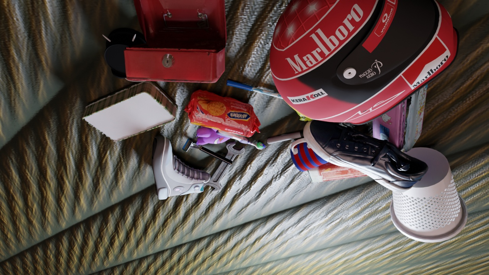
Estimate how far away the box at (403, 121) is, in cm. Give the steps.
Opposite edges: (372, 134), (425, 98)
Real span ~ 14.5 cm
Apparent span = sqrt((425 - 372)**2 + (134 - 98)**2) = 64 px
Focal length ~ 350 px
Depth = focal length * real span / apparent span = 350 * 14.5 / 64 = 79.3 cm
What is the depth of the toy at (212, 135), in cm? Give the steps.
Opposite edges: (197, 137), (229, 137)
Real span ~ 8.1 cm
Apparent span = 229 - 197 = 32 px
Depth = focal length * real span / apparent span = 350 * 8.1 / 32 = 88.6 cm
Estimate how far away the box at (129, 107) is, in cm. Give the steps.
Opposite edges: (94, 127), (168, 96)
Real span ~ 19.0 cm
Apparent span = sqrt((168 - 94)**2 + (127 - 96)**2) = 80 px
Depth = focal length * real span / apparent span = 350 * 19.0 / 80 = 83.1 cm
